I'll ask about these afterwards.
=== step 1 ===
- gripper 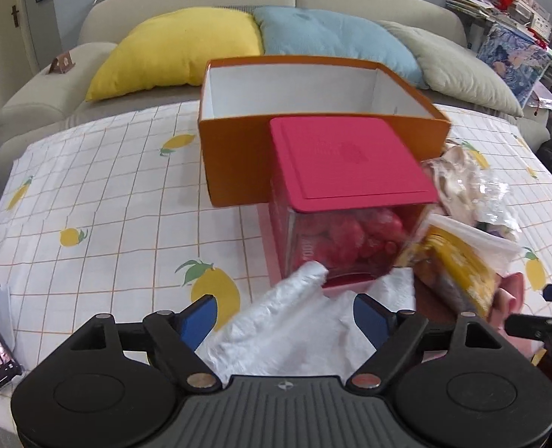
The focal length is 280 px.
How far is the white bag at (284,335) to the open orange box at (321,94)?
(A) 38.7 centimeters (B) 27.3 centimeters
(A) 38.7 centimeters
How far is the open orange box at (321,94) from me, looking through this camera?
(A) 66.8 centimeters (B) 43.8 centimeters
(B) 43.8 centimeters
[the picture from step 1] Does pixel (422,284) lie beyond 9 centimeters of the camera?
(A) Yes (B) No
(A) Yes
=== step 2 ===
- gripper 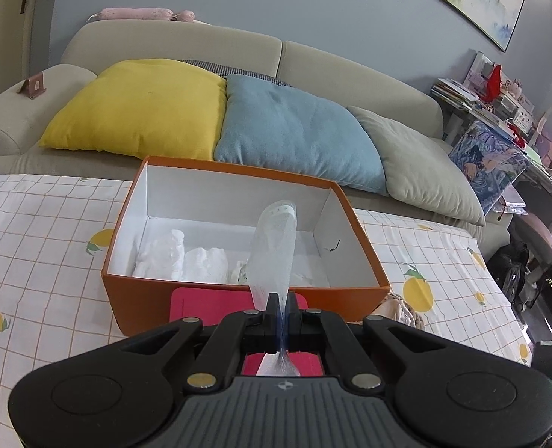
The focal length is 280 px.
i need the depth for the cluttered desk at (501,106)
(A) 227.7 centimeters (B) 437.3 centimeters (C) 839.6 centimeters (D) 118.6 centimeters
(D) 118.6 centimeters
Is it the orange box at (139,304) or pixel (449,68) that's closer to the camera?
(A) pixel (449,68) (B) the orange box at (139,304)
(B) the orange box at (139,304)
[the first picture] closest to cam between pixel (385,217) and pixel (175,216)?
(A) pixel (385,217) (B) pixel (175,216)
(A) pixel (385,217)
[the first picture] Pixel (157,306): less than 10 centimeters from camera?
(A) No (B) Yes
(A) No
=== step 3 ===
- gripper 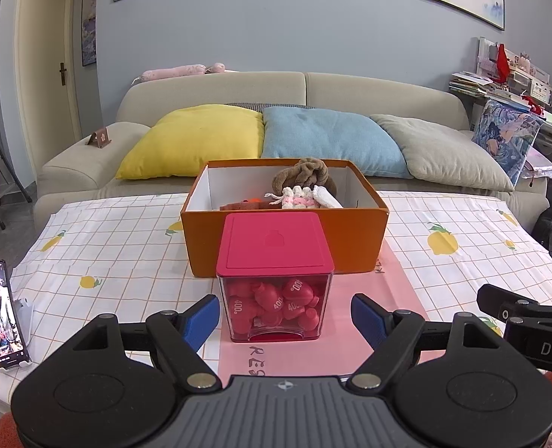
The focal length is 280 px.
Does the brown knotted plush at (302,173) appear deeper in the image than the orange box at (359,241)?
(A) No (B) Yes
(B) Yes
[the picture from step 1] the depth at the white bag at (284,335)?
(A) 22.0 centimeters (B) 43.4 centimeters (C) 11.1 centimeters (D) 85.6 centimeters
(A) 22.0 centimeters
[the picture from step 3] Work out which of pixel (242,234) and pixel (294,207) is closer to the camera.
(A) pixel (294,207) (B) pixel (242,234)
(B) pixel (242,234)
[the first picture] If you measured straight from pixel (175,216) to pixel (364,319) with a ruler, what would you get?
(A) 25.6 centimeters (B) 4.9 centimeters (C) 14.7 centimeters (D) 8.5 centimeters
(A) 25.6 centimeters
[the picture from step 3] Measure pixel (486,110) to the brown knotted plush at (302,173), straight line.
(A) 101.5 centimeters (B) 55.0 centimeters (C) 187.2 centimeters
(A) 101.5 centimeters
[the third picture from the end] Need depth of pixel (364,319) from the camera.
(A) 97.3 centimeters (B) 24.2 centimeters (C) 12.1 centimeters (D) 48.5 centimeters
(C) 12.1 centimeters
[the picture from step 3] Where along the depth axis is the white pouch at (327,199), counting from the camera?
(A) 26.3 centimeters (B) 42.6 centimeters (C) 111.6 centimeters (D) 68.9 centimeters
(B) 42.6 centimeters
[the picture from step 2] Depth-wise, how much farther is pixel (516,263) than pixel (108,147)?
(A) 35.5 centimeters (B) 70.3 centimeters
(A) 35.5 centimeters
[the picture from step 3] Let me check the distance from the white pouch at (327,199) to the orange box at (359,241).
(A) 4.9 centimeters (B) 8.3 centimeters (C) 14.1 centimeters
(B) 8.3 centimeters
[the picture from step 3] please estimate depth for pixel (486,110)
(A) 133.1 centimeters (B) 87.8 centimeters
(B) 87.8 centimeters
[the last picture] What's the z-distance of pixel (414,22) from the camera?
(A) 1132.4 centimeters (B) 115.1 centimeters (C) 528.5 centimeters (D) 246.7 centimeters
(B) 115.1 centimeters
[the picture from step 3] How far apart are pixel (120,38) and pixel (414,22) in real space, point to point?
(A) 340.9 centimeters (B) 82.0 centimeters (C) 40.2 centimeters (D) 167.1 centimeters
(D) 167.1 centimeters
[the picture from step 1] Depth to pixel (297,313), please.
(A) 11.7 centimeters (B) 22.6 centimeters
(B) 22.6 centimeters
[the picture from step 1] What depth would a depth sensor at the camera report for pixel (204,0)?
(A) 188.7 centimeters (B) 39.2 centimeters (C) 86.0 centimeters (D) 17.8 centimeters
(C) 86.0 centimeters
